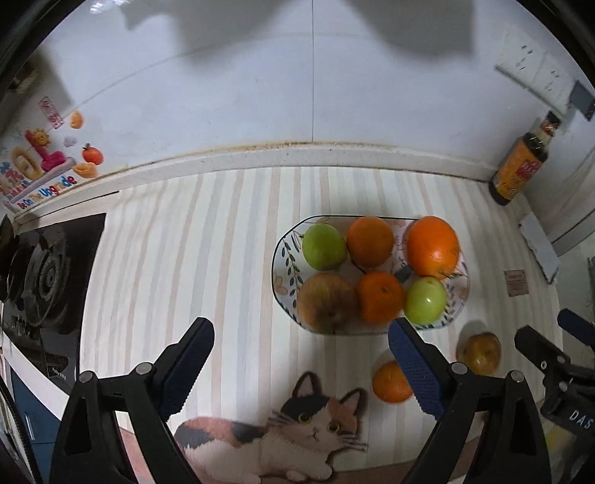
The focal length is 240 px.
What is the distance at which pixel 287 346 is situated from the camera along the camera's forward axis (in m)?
0.27

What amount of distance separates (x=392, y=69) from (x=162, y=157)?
407 millimetres

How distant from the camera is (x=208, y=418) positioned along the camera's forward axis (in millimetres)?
225

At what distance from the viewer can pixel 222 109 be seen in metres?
0.29

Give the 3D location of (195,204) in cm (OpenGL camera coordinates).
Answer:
(-17.3, 6.6, -37.0)

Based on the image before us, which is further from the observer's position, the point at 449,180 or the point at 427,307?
the point at 449,180

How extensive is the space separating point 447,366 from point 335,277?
173 millimetres

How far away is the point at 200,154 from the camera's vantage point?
367mm

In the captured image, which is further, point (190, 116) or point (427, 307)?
point (190, 116)

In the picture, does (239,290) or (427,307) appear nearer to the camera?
(427,307)

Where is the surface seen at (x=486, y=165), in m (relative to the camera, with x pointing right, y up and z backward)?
(0.389, 0.165, -0.348)

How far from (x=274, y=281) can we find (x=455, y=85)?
0.38 meters

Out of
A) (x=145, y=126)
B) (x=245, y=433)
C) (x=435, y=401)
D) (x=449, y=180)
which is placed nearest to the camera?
(x=435, y=401)

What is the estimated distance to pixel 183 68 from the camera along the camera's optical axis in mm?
218

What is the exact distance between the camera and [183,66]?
216 mm

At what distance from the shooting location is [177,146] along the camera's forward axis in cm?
34.8

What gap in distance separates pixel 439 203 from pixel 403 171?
0.09 m

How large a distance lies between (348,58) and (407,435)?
1.609 feet

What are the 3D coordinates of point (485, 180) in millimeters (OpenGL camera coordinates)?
(408, 140, -376)

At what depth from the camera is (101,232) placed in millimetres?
358

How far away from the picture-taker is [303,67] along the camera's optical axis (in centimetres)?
23.8

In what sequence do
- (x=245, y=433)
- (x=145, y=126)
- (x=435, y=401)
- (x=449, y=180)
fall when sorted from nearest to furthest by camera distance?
(x=435, y=401)
(x=245, y=433)
(x=145, y=126)
(x=449, y=180)

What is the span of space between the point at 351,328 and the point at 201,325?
19.1cm
